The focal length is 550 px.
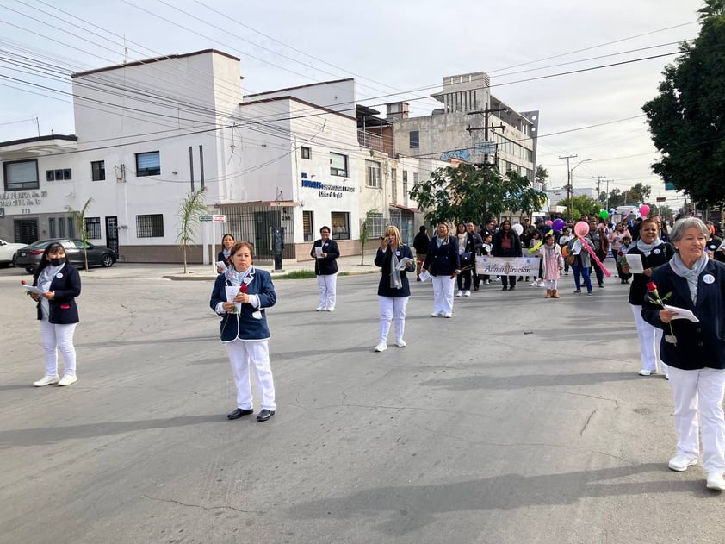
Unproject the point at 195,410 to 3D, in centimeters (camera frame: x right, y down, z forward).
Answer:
(-176, 146, 579)

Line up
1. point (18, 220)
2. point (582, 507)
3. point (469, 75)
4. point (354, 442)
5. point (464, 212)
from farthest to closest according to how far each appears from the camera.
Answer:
1. point (469, 75)
2. point (18, 220)
3. point (464, 212)
4. point (354, 442)
5. point (582, 507)

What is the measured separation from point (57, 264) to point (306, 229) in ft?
76.4

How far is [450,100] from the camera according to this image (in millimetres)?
59312

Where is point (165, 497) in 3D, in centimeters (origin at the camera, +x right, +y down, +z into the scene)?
(-140, 160, 391)

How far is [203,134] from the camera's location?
29.0 m

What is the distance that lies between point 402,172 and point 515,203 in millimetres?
18955

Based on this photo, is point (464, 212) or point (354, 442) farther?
point (464, 212)

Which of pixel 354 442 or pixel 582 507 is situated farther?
pixel 354 442

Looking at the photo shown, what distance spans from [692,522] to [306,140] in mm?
28563

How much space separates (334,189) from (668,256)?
27.1 meters

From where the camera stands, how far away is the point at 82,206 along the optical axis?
110 ft

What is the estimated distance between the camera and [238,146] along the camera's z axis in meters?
29.7

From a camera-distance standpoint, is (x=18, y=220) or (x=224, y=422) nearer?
(x=224, y=422)

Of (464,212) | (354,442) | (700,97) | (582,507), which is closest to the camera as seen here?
(582,507)

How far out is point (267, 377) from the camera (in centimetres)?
543

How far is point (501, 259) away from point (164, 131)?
71.9 ft

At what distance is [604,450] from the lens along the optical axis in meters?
4.48

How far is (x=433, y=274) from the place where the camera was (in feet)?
36.7

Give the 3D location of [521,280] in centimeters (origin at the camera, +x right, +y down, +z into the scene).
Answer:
(527, 29, 1827)

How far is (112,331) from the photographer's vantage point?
11.2 meters

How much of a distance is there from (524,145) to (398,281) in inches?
2807

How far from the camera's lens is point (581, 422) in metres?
5.13
